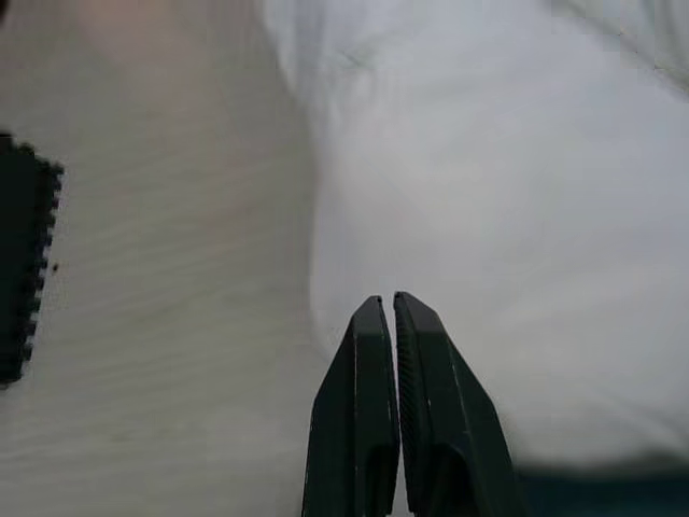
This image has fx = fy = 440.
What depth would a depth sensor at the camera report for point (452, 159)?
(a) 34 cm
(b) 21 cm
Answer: b
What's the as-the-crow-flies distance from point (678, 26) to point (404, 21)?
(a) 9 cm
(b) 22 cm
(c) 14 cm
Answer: c
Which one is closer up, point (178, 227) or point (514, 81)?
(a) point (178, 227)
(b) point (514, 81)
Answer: b
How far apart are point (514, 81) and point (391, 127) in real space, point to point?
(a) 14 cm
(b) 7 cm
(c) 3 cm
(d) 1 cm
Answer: b
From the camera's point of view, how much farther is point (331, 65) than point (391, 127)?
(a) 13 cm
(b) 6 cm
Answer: b
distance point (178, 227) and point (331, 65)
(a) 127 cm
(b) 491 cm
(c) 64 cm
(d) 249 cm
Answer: c
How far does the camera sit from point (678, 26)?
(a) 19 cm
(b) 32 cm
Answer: a
